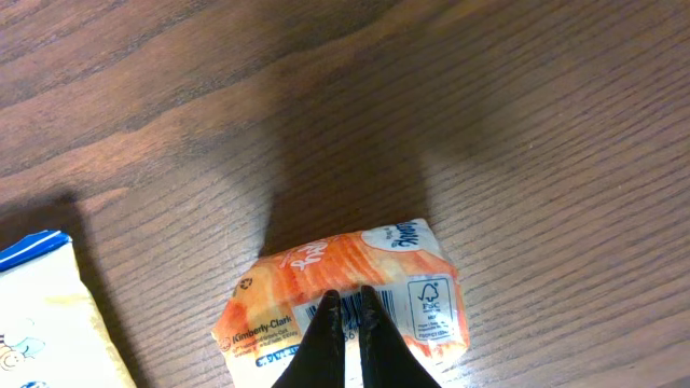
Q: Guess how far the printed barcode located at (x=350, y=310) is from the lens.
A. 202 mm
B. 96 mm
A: B. 96 mm
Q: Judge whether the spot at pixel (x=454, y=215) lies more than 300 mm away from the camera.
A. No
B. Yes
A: A. No
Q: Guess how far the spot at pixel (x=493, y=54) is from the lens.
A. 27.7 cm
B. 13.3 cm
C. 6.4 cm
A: B. 13.3 cm
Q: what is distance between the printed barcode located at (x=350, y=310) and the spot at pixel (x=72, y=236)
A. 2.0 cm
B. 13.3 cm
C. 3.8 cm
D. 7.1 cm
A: B. 13.3 cm
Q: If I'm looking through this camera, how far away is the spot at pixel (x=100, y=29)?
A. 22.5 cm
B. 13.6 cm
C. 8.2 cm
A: B. 13.6 cm
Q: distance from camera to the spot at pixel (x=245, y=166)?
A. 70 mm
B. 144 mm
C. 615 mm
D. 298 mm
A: B. 144 mm
